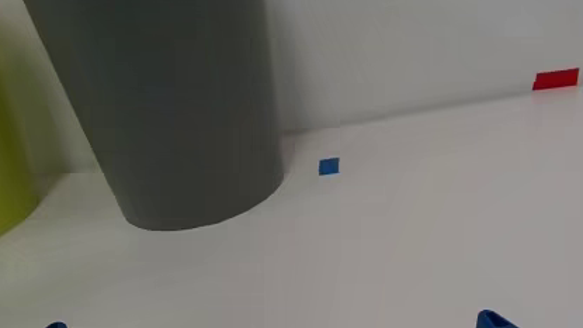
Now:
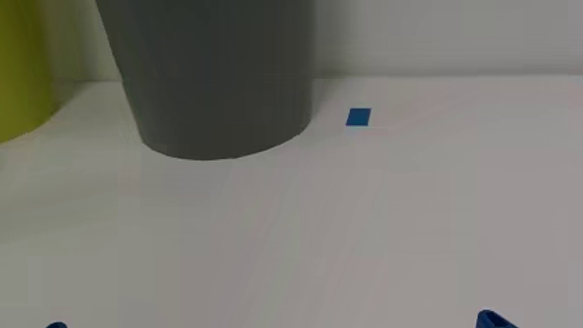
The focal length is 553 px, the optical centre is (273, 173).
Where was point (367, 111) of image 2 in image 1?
[336, 160]
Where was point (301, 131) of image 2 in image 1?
[277, 188]
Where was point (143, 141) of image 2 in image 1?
[127, 219]
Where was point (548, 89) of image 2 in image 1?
[497, 115]
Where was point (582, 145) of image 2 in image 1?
[535, 160]
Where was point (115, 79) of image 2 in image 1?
[91, 167]
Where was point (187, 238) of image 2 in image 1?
[184, 303]
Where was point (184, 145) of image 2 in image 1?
[168, 217]
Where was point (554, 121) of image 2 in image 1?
[507, 143]
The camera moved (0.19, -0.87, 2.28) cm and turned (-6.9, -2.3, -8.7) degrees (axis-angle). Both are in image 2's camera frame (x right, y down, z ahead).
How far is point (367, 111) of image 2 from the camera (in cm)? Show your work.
Match in image 1: (336, 160)
Lens distortion: small
Corrected for the turn = (336, 160) rotated by (6.9, 2.3, 8.7) degrees = (366, 104)
Disparity in y = 104 - 111 = -7 px, too small to triangulate
Depth ≈ 49.6 cm
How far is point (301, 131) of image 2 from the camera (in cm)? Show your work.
Match in image 1: (277, 188)
Lens distortion: small
Corrected for the turn = (277, 188) rotated by (6.9, 2.3, 8.7) degrees = (302, 124)
Disparity in y = 124 - 131 = -7 px, too small to triangulate
Depth ≈ 47.2 cm
